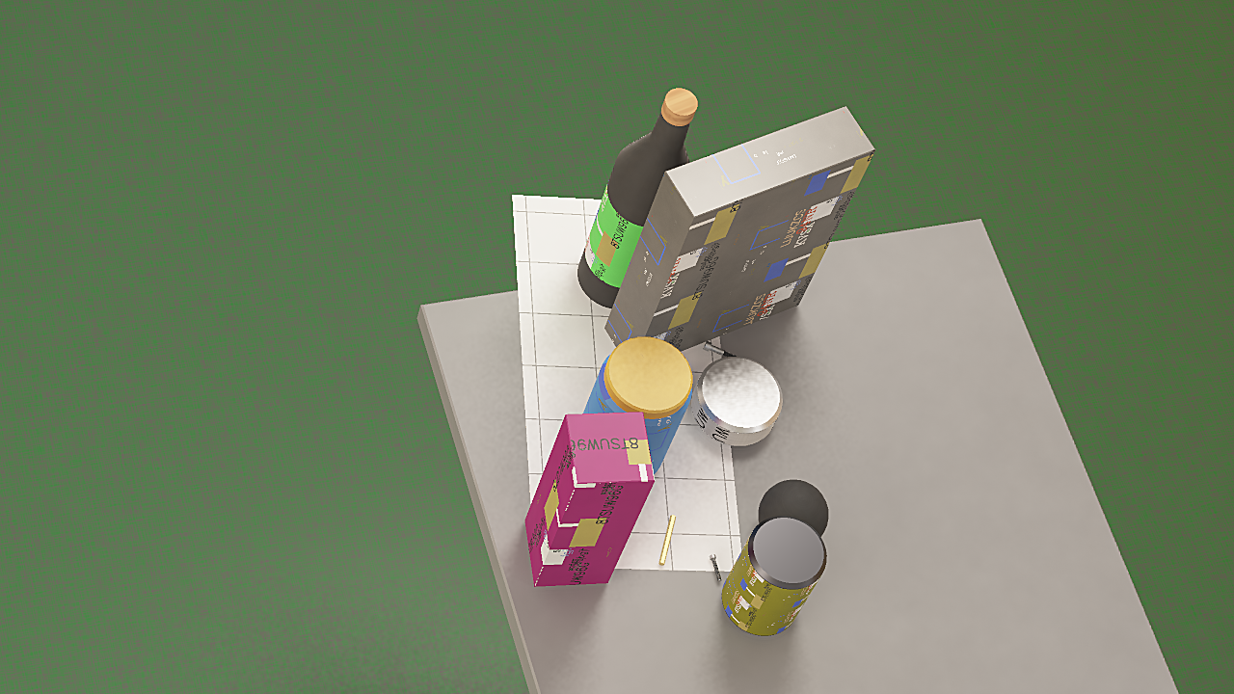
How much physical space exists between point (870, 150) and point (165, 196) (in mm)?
1317

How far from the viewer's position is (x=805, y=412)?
268.0 cm

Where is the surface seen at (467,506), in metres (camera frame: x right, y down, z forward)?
(-0.187, 0.199, 3.397)

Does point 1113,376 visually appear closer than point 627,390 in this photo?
No

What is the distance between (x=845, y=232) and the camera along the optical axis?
3728 millimetres

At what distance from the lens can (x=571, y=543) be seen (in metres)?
2.451

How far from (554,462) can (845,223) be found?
1388 mm

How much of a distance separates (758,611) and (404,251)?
3.942 feet

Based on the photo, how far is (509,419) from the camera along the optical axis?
260.8 cm

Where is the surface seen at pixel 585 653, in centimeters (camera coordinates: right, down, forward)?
(-2.9, 28.1, 249.9)

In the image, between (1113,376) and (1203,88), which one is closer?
(1113,376)

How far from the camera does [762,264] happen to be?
8.537 ft

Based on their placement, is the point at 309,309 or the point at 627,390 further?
the point at 309,309

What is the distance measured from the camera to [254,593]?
3.279 m

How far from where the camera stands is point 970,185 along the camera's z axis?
3.814 meters

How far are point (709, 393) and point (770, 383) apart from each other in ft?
0.212

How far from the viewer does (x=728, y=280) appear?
2.594 metres
